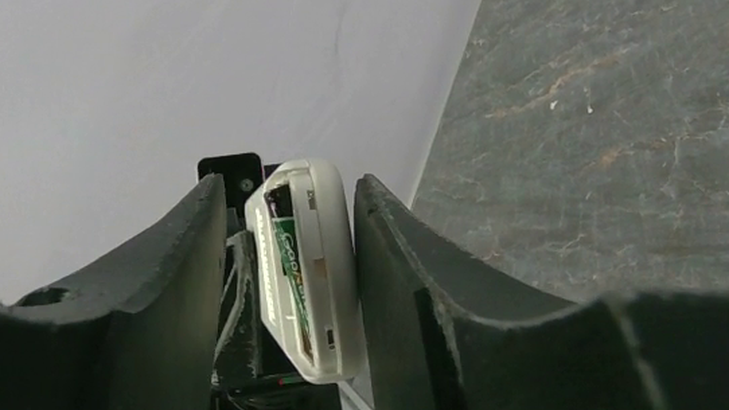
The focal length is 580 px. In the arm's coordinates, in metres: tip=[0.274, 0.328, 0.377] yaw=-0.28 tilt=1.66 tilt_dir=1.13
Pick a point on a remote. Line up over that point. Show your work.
Remote: pixel (327, 246)
Spot straight below the gripper: (289, 185)
Error right in the picture ≈ 0.002 m
Error up in the picture ≈ -0.017 m
Picture right, in the arm's axes = (cos(yaw), sin(yaw)) = (cos(-0.28), sin(-0.28)) = (0.961, -0.276)
Picture up, in the arm's axes = (-sin(yaw), cos(yaw)) = (0.276, 0.961)
Move = error right × picture right + error up × picture up = 0.002 × (0.961, -0.276) + (-0.017) × (0.276, 0.961) = (-0.003, -0.017) m
New position = tip + move = (0.274, 0.328) + (-0.003, -0.017) = (0.271, 0.311) m
Length of the move = √((-0.003)² + (-0.017)²) = 0.017 m
Lined up to begin with (within 0.02 m)? 0.017 < 0.02, so yes
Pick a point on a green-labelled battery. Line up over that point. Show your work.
Green-labelled battery: pixel (288, 269)
Spot straight below the gripper: (289, 185)
Error right in the picture ≈ -0.016 m
Error up in the picture ≈ -0.012 m
Picture right, in the arm's axes = (cos(yaw), sin(yaw)) = (cos(-0.28), sin(-0.28)) = (0.961, -0.276)
Picture up, in the arm's axes = (-sin(yaw), cos(yaw)) = (0.276, 0.961)
Move = error right × picture right + error up × picture up = -0.016 × (0.961, -0.276) + (-0.012) × (0.276, 0.961) = (-0.019, -0.007) m
New position = tip + move = (0.274, 0.328) + (-0.019, -0.007) = (0.255, 0.321) m
Length of the move = √((-0.019)² + (-0.007)²) = 0.02025 m
Lined up to begin with (within 0.02 m)? 0.02025 ≥ 0.02, so no
